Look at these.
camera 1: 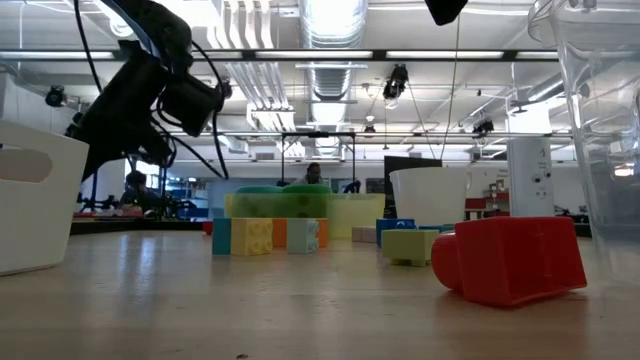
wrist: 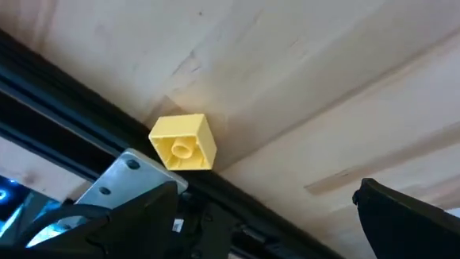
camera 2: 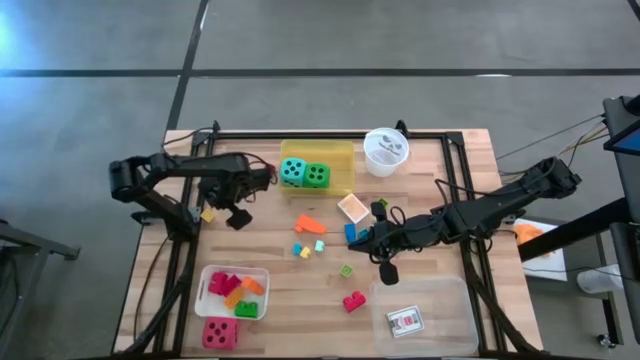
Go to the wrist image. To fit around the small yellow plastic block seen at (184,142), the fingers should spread 0.039 meters.
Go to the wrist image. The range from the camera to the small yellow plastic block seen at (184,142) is 0.158 meters.
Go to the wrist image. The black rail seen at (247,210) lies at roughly 0.214 meters from the camera.
